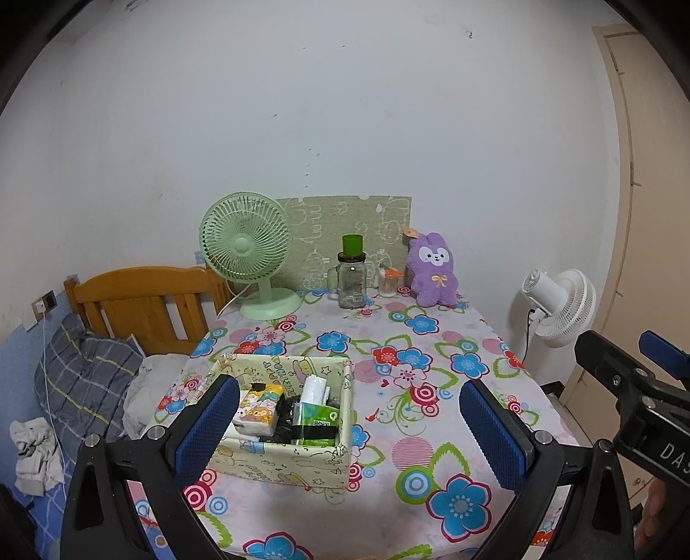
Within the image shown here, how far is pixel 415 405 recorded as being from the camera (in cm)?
39.4

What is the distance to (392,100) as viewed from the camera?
0.589 metres

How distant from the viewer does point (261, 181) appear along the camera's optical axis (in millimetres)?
677

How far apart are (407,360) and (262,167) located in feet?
2.081

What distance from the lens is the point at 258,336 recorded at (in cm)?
59.0

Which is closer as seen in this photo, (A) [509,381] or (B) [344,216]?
(A) [509,381]

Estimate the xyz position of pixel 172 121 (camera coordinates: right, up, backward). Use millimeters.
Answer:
(-553, 568, -554)

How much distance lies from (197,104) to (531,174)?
3.665 feet

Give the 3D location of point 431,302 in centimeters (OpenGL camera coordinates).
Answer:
(22.8, -0.4, -69.5)

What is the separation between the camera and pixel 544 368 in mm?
1075

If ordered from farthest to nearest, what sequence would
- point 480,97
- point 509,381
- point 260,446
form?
point 480,97, point 509,381, point 260,446

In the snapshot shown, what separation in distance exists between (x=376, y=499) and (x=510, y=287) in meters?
0.882

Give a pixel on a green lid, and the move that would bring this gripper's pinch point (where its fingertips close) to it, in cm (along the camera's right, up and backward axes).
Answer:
[352,245], offset (1.2, 17.2, -51.6)

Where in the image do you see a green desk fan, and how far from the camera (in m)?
[248, 254], 0.538 m

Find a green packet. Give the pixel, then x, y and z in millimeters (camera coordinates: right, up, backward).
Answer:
[317,424], at (-36, -147, -289)

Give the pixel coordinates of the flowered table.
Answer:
[431, 375]

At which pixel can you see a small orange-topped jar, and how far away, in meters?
(388, 282), 0.743 meters

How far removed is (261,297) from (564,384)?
1639 mm

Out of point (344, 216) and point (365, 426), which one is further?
point (344, 216)

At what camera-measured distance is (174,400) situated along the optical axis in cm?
38.6

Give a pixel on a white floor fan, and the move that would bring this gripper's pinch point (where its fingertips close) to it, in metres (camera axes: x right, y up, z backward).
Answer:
[559, 308], offset (0.698, 0.010, -0.542)

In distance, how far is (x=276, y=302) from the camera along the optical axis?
2.290 feet

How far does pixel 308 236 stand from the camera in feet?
2.495
